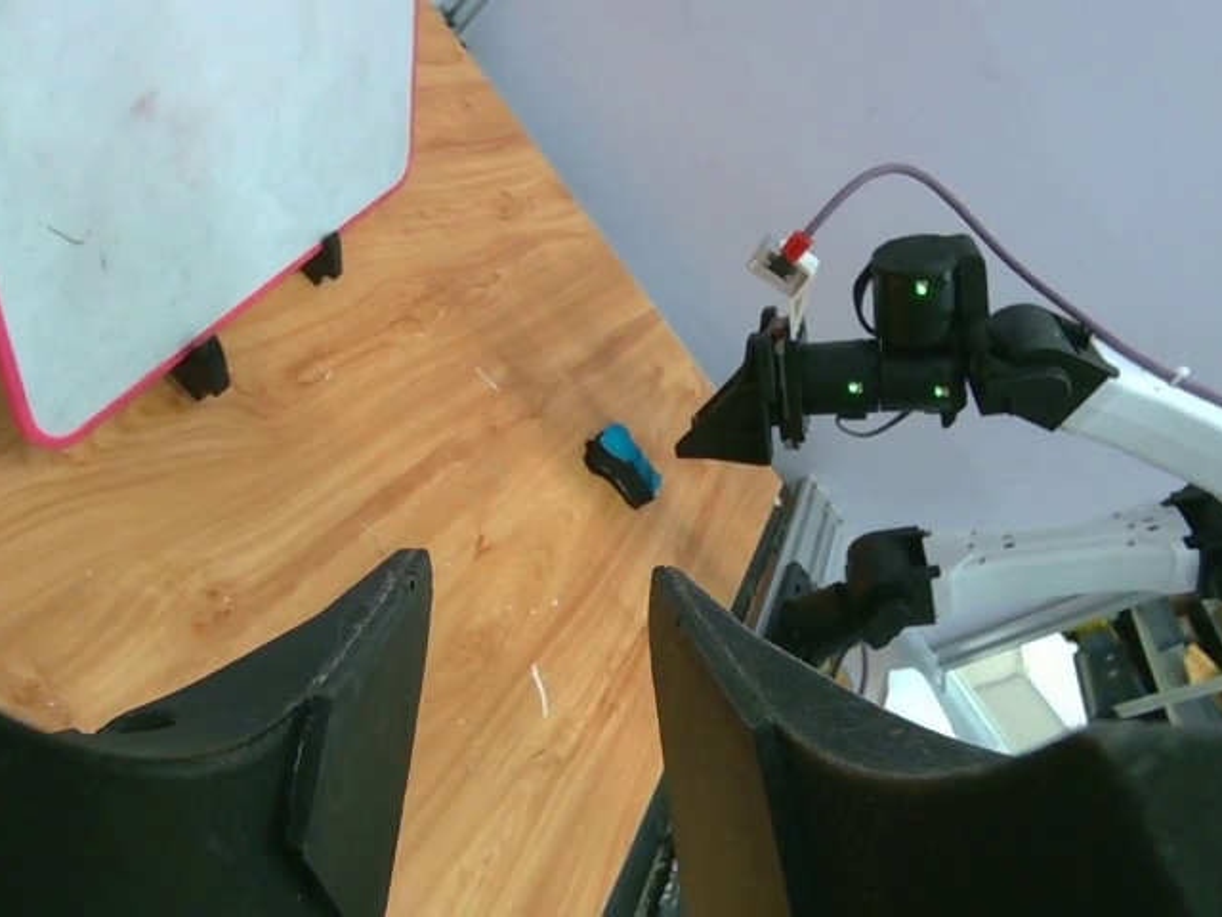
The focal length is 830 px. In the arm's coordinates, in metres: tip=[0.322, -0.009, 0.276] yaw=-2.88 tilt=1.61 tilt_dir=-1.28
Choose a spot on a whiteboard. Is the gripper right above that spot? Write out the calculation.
Whiteboard: pixel (170, 134)
Where the gripper would land: (68, 885)
Offset right in the picture: about -0.099 m, ignoring height (the point only appears right of the landing spot because of the viewpoint)
Offset up in the picture: about 0.268 m
Picture right, in the arm's axes = (cos(yaw), sin(yaw)) = (cos(-2.88), sin(-2.88)) = (-0.966, -0.259)
Picture up, in the arm's axes = (-sin(yaw), cos(yaw)) = (0.259, -0.966)
Move = offset right * picture right + offset up * picture up = -0.099 * (-0.966, -0.259) + 0.268 * (0.259, -0.966) = (0.165, -0.233) m
Goal = tip + move = (0.322, -0.009) + (0.165, -0.233) = (0.487, -0.242) m
Distance to move = sqrt(0.165^2 + (-0.233)^2) = 0.286 m
Lined up (within 0.02 m)? 0.286 >= 0.02, so no
